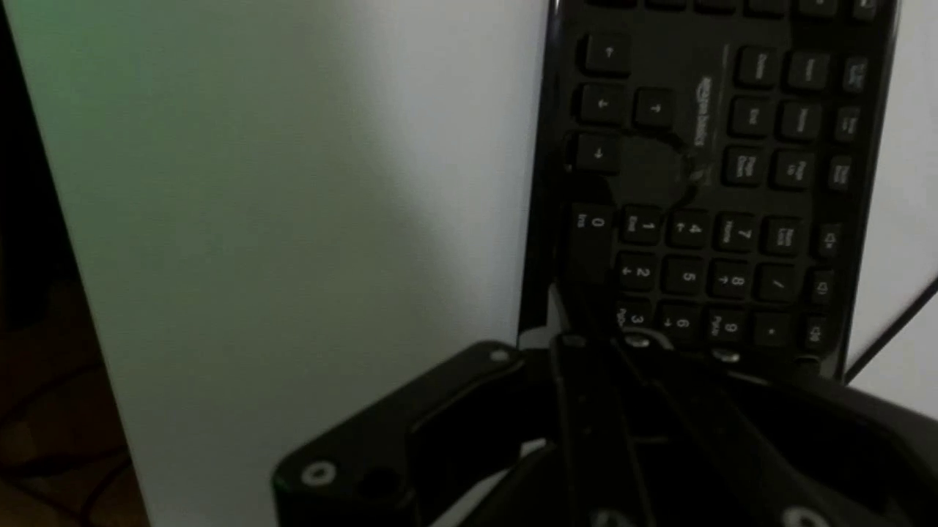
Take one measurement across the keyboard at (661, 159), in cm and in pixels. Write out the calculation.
Actual span ~ 13.4 cm
Edges: (537, 141), (870, 189)
Apparent span = sqrt((870 - 537)**2 + (189 - 141)**2) = 336 px
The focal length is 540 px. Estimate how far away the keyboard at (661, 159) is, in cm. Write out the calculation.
Distance from the camera = focal length * actual span / apparent span = 540 * 13.4 / 336 = 21.5 cm
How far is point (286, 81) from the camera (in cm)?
21.5
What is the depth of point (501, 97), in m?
0.22
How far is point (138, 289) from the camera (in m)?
0.22
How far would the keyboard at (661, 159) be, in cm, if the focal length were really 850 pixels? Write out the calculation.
Distance from the camera = focal length * actual span / apparent span = 850 * 13.4 / 336 = 33.9 cm
